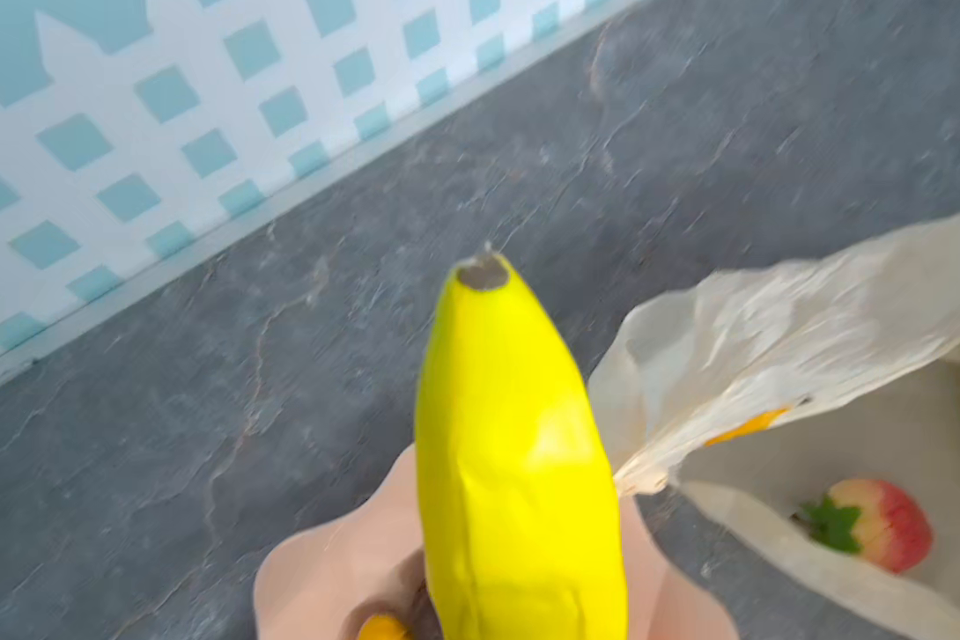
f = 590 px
Does the strawberry located at (864,521) measure narrower than 24 millimetres? Answer yes or no.

No.

Pick the yellow banana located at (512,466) as your reference: is the strawberry located at (864,521) to the left or to the right in the frame?

right

Seen from the camera, does the strawberry located at (864,521) have to move closer or farther to get over to the yellow banana?

closer

